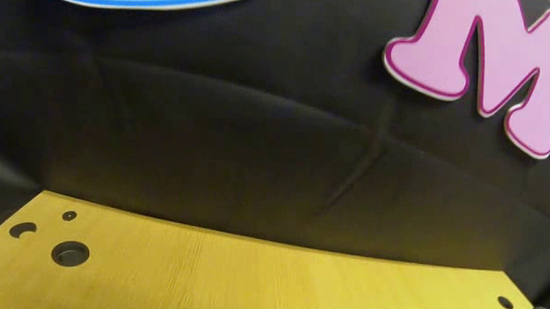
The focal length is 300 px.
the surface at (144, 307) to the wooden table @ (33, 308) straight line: 0.131 metres
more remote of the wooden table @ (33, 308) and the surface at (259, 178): the surface at (259, 178)
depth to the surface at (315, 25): 0.256 metres
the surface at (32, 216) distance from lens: 0.319 metres
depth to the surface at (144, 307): 0.248 metres
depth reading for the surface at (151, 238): 0.368 metres
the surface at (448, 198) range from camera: 0.368 metres
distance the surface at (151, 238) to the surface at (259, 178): 0.186 metres
